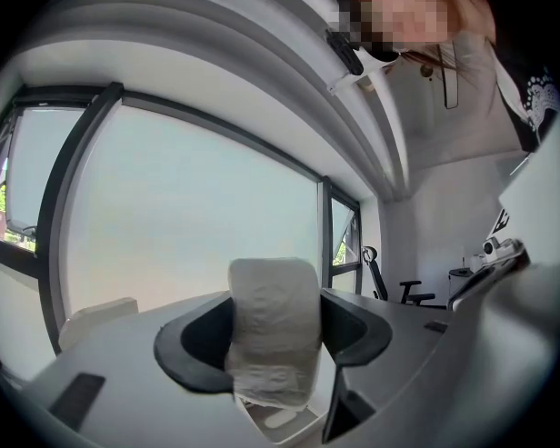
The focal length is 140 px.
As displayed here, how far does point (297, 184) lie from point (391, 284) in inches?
93.09

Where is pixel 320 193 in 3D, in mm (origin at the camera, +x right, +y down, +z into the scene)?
(375, -287, 1225)

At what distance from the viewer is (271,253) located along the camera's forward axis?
84.2 cm

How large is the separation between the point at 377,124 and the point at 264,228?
117.5 cm

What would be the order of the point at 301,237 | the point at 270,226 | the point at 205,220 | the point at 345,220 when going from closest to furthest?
the point at 205,220
the point at 270,226
the point at 301,237
the point at 345,220

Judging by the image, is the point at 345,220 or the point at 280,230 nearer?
the point at 280,230

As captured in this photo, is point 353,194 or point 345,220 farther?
point 345,220

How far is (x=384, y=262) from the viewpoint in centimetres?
153.2

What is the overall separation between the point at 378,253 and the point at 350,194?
2.617ft

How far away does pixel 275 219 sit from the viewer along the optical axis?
2.951 ft

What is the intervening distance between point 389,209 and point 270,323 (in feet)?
9.465

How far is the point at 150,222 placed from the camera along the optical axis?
0.442 m

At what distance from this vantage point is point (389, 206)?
83.69 inches

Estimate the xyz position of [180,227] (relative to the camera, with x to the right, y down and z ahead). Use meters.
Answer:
(-0.444, 0.017, 0.528)

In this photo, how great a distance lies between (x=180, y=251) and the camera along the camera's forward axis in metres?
0.516

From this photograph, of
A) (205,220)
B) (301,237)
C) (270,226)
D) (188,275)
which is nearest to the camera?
(188,275)

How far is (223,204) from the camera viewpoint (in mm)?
677

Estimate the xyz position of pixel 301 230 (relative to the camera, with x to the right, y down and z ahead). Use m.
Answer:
(0.167, 0.050, 1.057)

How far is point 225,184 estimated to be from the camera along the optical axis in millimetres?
698

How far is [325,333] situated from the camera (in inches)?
3.44

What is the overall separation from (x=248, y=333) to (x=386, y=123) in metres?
1.449

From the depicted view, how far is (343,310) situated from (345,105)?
1.075 metres

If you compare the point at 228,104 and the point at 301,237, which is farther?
the point at 301,237
